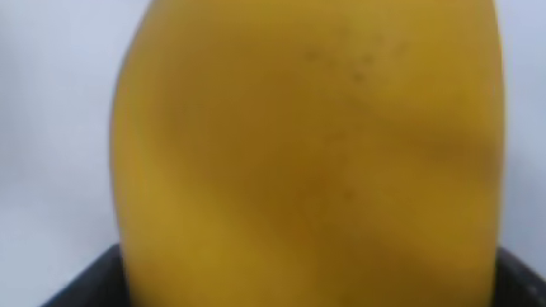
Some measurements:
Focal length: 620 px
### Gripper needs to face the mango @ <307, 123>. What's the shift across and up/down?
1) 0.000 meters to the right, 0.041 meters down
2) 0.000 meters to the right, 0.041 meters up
2)

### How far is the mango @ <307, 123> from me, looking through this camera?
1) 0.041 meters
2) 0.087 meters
2)

